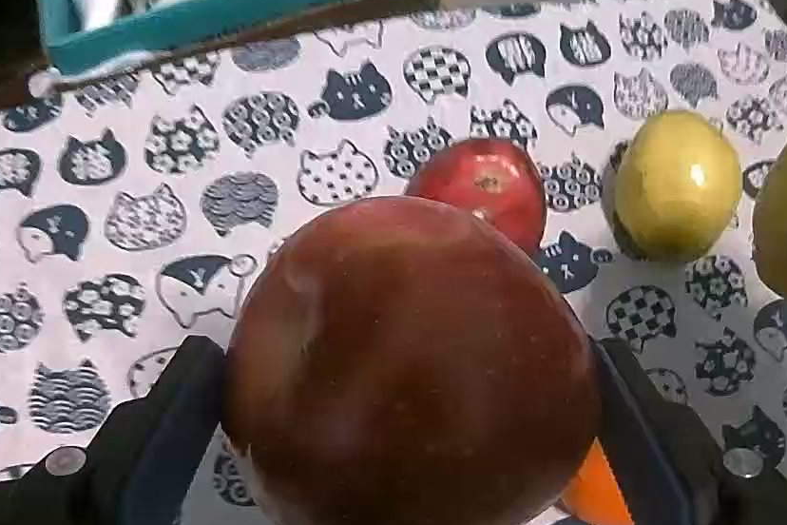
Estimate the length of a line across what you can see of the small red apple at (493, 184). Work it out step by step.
True span ≈ 5.5 cm
Endpoints: (436, 155), (544, 210)
Apparent span = √((544 - 436)² + (210 - 155)²) = 121 px
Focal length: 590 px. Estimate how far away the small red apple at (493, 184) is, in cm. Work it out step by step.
Depth = focal length × true span / apparent span = 590 × 5.5 / 121 = 26.8 cm
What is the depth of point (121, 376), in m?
0.232
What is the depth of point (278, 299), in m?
0.096
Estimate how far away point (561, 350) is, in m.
0.090
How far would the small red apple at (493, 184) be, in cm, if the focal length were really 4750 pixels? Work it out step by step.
Depth = focal length × true span / apparent span = 4750 × 5.5 / 121 = 215.9 cm
